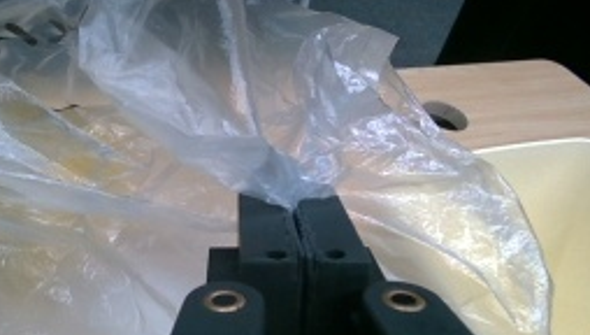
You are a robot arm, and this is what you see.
Guess how far the point at x=563, y=259 is from the lens.
[A] 19.2 centimeters
[B] 31.5 centimeters
[B] 31.5 centimeters
In this image, is the point at x=509, y=105 over 30 centimeters away from the camera?
[A] Yes
[B] No
[A] Yes
So how far away from us is the point at x=430, y=8 in this picture?
[A] 497.5 centimeters
[B] 246.1 centimeters
[C] 121.8 centimeters
[B] 246.1 centimeters
Find the depth of the point at x=321, y=224.
[A] 5.0 centimeters
[B] 9.3 centimeters
[C] 2.7 centimeters
[B] 9.3 centimeters
Depth estimate for the point at x=272, y=298, please.
[A] 47.3 centimeters
[B] 8.1 centimeters
[C] 26.3 centimeters
[D] 14.6 centimeters
[B] 8.1 centimeters
Work out how far the point at x=321, y=224 is from the point at x=563, y=259.
[A] 27.3 centimeters
[B] 17.4 centimeters
[A] 27.3 centimeters
